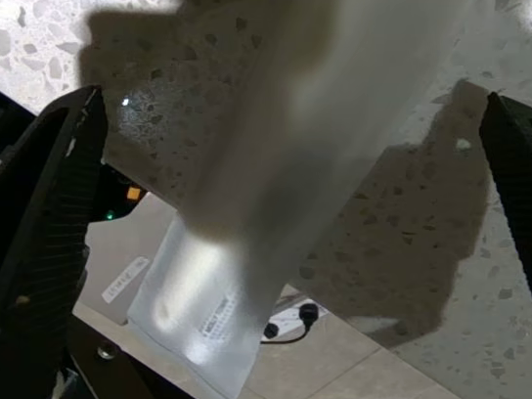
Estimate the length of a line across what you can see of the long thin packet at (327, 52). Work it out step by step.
Real span ≈ 3.5 cm
Edges: (277, 26), (419, 100)
Span in pixels = √((419 - 277)² + (100 - 26)²) = 160 px
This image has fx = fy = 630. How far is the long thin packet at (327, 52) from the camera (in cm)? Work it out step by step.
Distance = focal length · real span / span in pixels = 630 · 3.5 / 160 = 13.8 cm
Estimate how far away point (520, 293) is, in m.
0.168
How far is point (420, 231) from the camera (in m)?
0.162
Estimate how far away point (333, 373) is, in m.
1.418
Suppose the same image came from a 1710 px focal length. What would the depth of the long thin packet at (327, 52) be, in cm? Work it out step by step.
Distance = focal length · real span / span in pixels = 1710 · 3.5 / 160 = 37.4 cm
